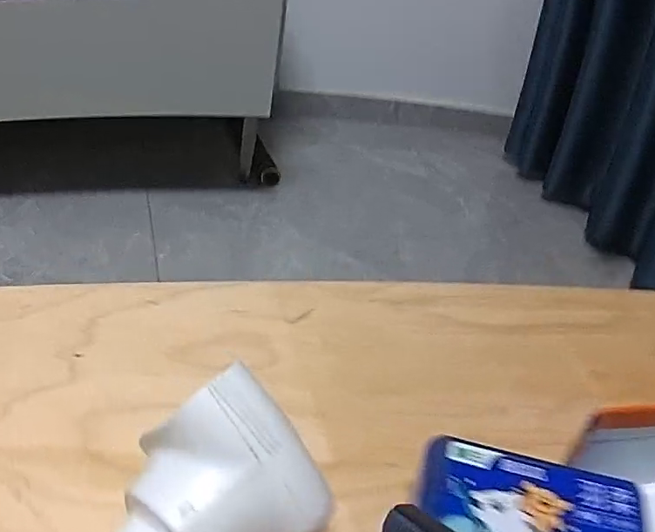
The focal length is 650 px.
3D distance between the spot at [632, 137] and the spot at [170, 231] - 93.2 centimeters
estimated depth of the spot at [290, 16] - 143.6 centimeters
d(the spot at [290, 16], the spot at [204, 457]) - 141.2 centimeters
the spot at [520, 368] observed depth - 31.5 centimeters
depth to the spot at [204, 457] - 17.4 centimeters
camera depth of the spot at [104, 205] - 109.6 centimeters
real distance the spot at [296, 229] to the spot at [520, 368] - 85.4 centimeters
